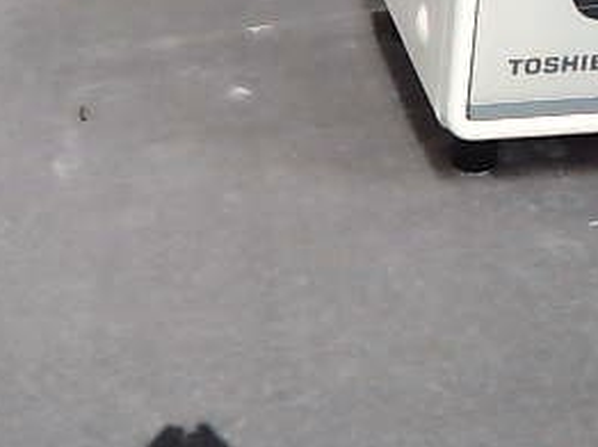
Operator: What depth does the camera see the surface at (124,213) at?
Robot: About 40.4 centimetres from the camera.
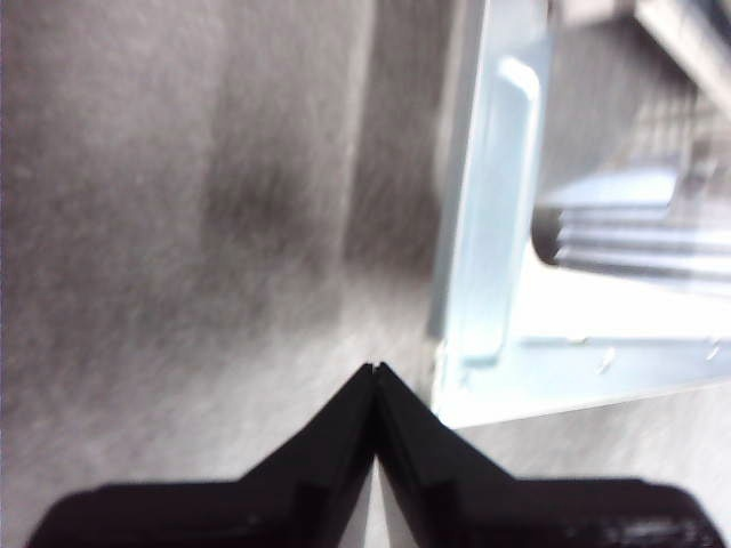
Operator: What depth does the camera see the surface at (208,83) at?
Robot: About 11.9 centimetres from the camera.
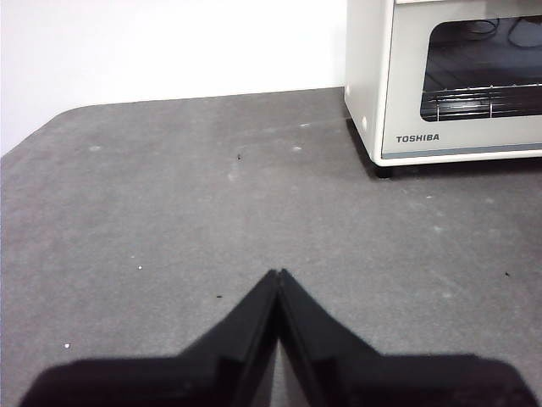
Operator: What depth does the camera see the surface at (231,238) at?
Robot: About 34.5 centimetres from the camera.
